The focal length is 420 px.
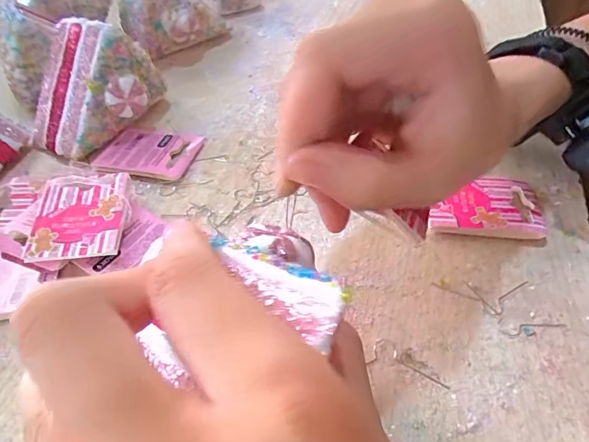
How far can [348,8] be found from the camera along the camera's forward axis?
0.443 meters

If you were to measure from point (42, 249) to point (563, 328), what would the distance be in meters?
0.248

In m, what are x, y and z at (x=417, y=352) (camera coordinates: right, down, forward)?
(0.053, 0.057, 0.183)

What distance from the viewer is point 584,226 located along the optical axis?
0.743 ft

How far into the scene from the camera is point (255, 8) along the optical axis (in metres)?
0.431

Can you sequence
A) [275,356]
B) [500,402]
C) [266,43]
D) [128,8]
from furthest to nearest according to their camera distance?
[266,43], [128,8], [500,402], [275,356]

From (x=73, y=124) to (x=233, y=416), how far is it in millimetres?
258

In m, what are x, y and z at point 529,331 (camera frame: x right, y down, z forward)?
(0.103, 0.049, 0.187)

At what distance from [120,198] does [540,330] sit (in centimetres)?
21.7

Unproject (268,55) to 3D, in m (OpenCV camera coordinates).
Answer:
(-0.023, -0.146, 0.376)

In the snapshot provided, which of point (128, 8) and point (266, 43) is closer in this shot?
point (128, 8)

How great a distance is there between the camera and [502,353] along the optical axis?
18.1cm

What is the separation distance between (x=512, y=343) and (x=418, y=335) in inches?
1.55

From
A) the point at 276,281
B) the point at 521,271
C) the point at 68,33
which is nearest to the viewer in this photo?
the point at 276,281

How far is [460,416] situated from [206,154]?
206 millimetres

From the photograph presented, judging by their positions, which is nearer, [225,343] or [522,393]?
[225,343]

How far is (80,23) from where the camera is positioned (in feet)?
0.894

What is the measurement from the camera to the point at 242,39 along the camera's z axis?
395 mm

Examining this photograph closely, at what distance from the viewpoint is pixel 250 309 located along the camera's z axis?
8.7cm

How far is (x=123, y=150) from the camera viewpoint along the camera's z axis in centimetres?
27.9

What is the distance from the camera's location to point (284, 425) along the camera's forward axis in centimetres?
6.6

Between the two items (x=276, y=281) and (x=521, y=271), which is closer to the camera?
(x=276, y=281)

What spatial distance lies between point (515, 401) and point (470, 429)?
2.3 centimetres
